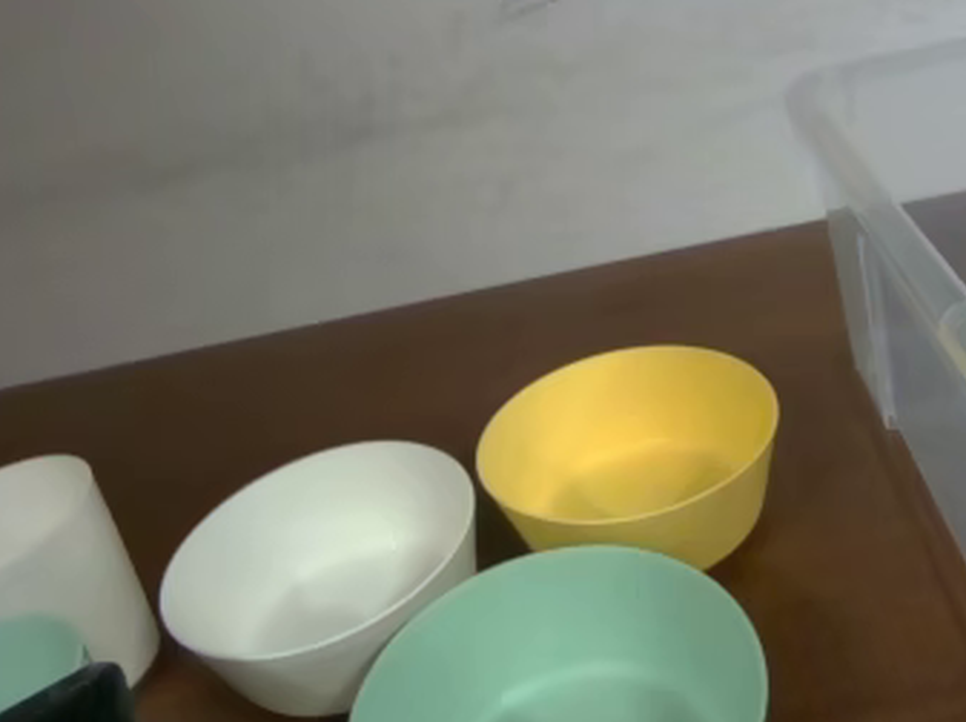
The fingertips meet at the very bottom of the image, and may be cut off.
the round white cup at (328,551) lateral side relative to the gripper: left
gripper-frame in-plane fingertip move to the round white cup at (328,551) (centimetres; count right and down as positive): (-11.3, 16.5)
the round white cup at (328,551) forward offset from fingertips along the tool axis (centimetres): 25.0
